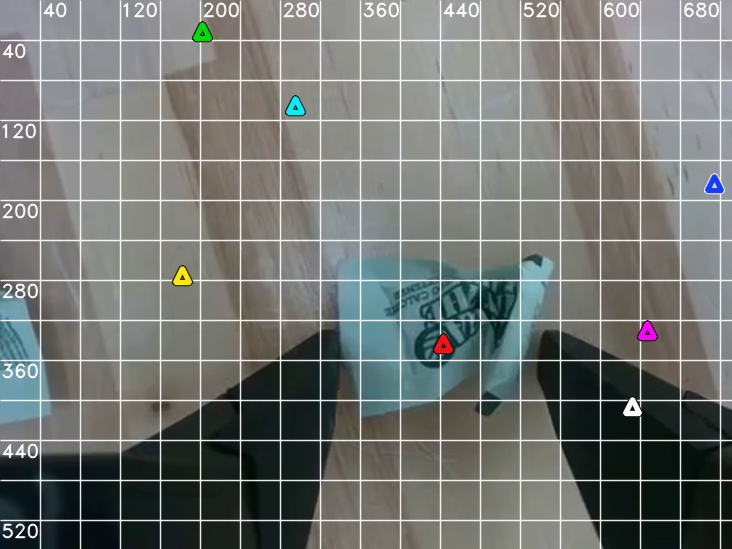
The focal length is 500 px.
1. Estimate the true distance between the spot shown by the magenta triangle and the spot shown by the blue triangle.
about 0.036 m
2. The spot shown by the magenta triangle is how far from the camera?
about 0.108 m
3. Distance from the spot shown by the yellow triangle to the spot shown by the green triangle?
about 0.057 m
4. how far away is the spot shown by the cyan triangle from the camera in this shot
about 0.116 m
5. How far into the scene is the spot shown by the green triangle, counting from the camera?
about 0.118 m
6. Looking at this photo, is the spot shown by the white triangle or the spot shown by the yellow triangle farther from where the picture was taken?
the spot shown by the yellow triangle
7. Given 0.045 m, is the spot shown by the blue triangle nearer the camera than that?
no
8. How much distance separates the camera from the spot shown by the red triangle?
about 0.106 m
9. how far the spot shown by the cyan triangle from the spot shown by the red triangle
about 0.064 m
